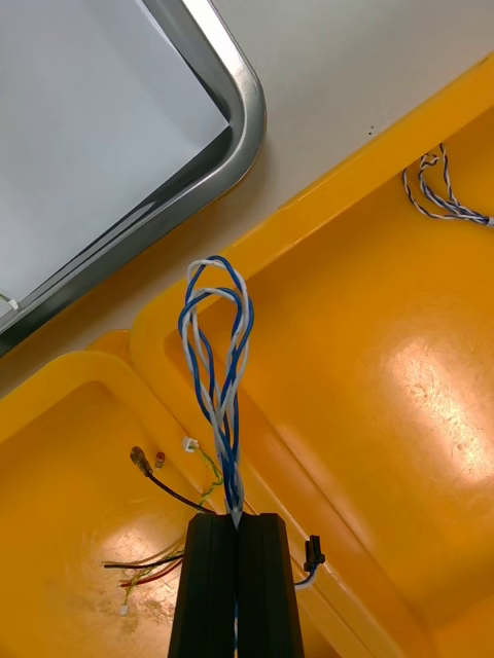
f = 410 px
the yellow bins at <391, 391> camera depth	25.4cm.
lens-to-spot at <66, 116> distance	21.5cm.
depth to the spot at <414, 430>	26.1cm.
